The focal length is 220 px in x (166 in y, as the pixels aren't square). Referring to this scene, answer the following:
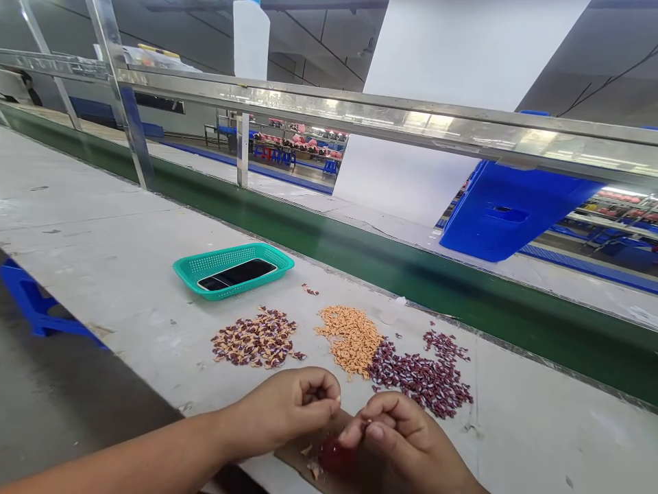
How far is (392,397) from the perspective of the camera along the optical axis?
215 mm

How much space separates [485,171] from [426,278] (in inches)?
21.24

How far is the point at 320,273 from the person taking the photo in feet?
1.874

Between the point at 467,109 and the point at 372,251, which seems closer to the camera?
the point at 467,109

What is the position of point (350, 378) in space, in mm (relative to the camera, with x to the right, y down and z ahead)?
(34, 272, 339)

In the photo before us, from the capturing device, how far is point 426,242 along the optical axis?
3.127ft

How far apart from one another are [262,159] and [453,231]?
5888 mm

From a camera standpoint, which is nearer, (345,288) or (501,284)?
(345,288)

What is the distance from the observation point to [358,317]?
441mm

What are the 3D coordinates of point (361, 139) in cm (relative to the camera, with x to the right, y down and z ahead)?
(18.8, -82.0, 124.7)

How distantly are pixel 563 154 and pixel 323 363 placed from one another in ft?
1.803

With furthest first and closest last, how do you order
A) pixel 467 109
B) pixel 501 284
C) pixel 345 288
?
pixel 501 284 > pixel 345 288 > pixel 467 109

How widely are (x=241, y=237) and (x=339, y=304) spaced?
40.7cm

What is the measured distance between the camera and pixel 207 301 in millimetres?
432

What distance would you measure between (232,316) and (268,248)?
23.3cm

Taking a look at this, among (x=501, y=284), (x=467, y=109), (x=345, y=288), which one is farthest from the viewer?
(x=501, y=284)

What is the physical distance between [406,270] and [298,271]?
0.354 metres

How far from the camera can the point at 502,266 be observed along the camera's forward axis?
90.3 centimetres

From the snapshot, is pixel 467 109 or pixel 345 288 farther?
pixel 345 288

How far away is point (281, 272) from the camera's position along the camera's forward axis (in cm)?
52.3

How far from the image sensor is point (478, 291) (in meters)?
0.660

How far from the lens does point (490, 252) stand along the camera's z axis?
0.912 m

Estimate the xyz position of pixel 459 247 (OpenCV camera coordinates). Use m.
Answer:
(0.583, 0.000, 0.946)
